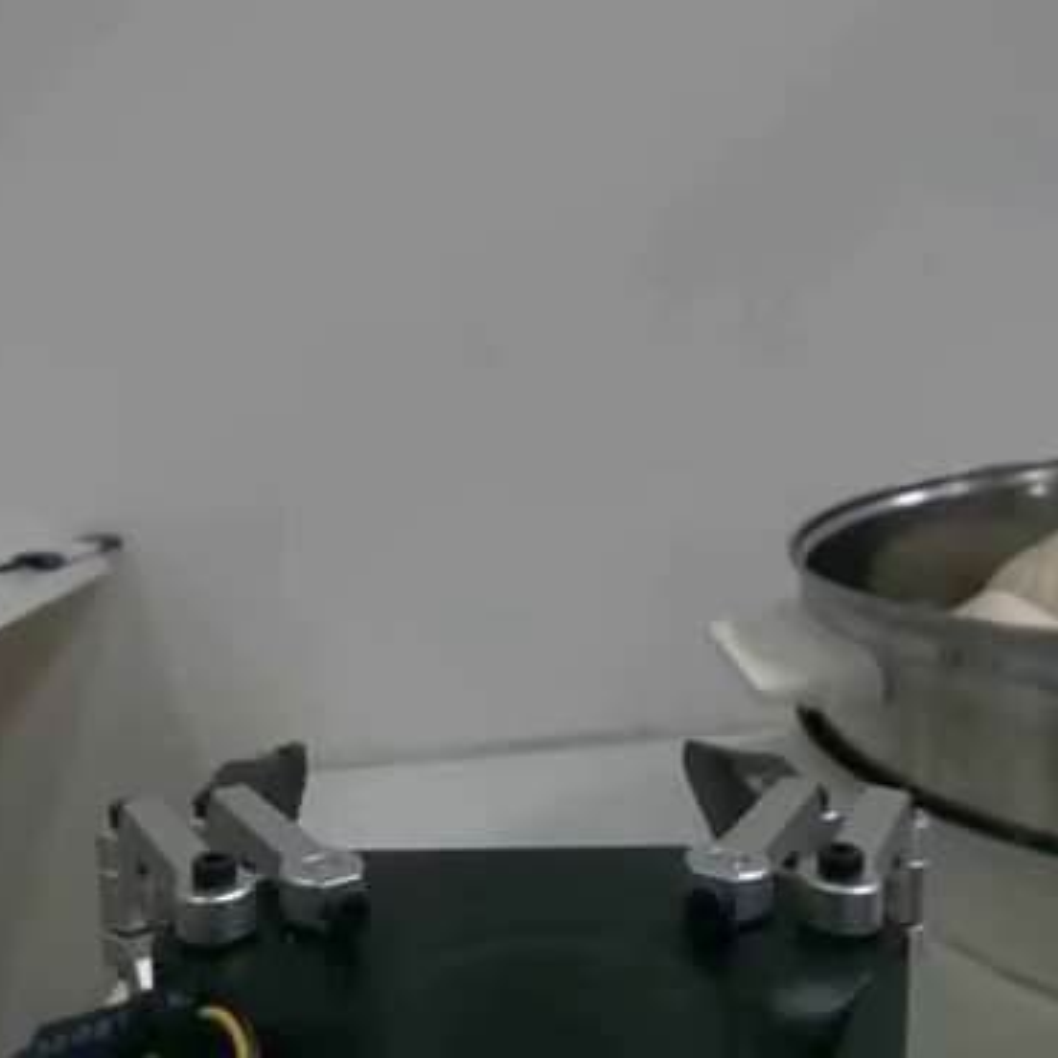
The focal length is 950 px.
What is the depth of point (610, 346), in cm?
68.9
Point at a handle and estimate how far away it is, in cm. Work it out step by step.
Position in the image: (800, 665)
Edges: (723, 654), (869, 654)
Span in the image = 869 − 723 = 146 px
Actual span ≈ 5.5 cm
Depth = focal length × actual span ÷ span in the image = 950 × 5.5 ÷ 146 = 35.8 cm
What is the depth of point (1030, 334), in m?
0.654
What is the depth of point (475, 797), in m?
0.691
